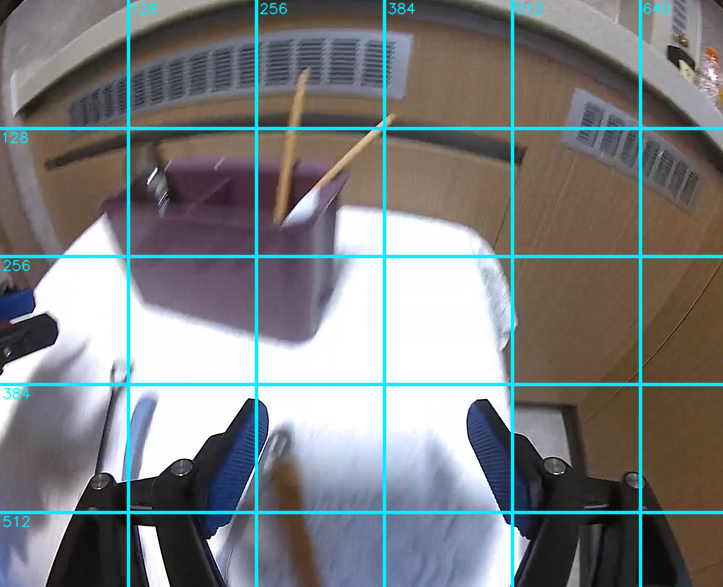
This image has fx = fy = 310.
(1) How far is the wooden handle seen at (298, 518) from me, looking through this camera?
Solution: 131 mm
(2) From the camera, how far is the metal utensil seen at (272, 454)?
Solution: 162 mm
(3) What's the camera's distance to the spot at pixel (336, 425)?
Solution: 181 mm
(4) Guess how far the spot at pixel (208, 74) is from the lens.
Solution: 289 mm
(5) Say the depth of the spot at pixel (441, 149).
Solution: 334 mm
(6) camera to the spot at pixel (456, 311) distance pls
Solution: 265 mm
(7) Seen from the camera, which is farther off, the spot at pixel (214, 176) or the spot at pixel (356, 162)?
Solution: the spot at pixel (356, 162)
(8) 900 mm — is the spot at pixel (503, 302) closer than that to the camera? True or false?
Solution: true
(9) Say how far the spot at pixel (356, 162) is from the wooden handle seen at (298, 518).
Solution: 360 mm
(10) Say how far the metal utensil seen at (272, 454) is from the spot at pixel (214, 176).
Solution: 213 mm
